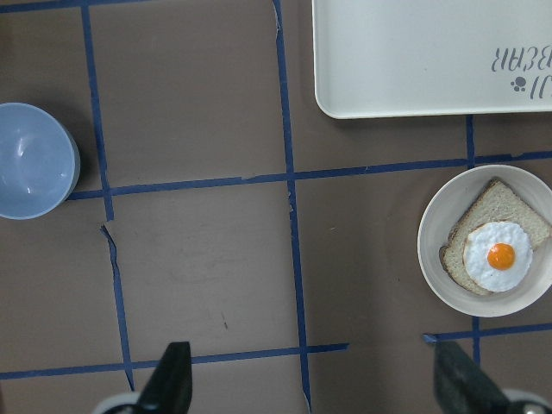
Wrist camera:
Prompt: How far is the plate @ <435, 267> beyond where the jaws currently end, along the gripper axis?
A. 6.7 cm B. 20.7 cm C. 11.8 cm D. 36.4 cm
Response: D

Prompt: Where is the plate @ <435, 267> left-right relative to the gripper fingers, and how far?
A. left by 19.1 cm B. right by 19.1 cm
Response: B

